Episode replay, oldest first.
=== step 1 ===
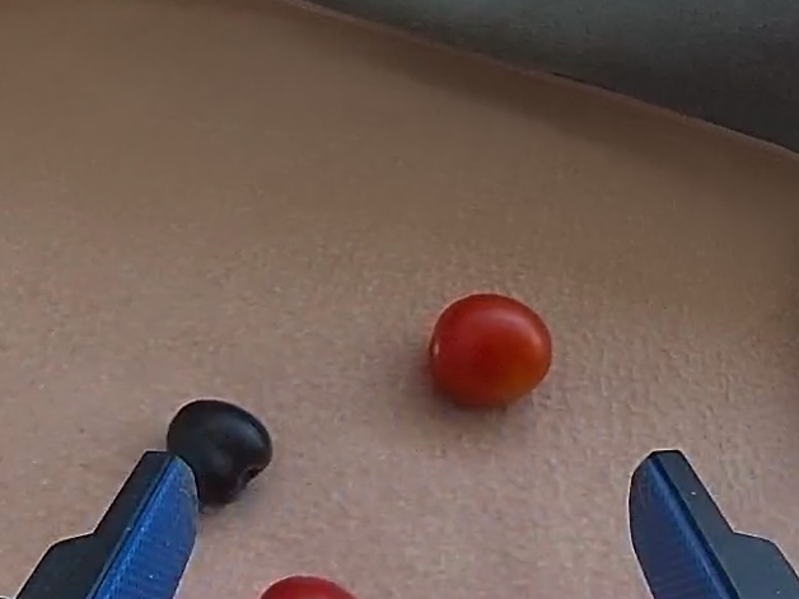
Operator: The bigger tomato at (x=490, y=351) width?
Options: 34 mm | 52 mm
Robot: 34 mm
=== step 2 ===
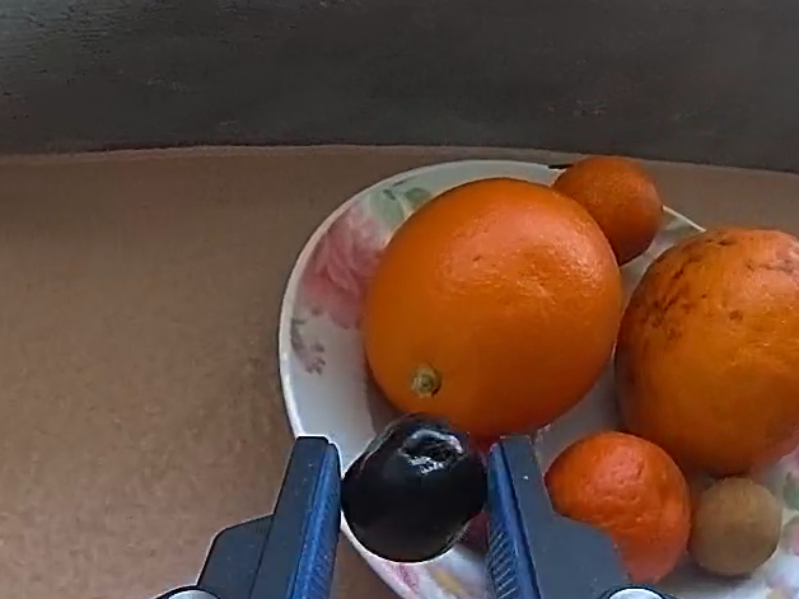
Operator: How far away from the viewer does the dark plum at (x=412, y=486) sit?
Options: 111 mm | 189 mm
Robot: 111 mm
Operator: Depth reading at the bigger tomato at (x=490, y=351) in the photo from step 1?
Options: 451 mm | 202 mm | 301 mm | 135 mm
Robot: 202 mm
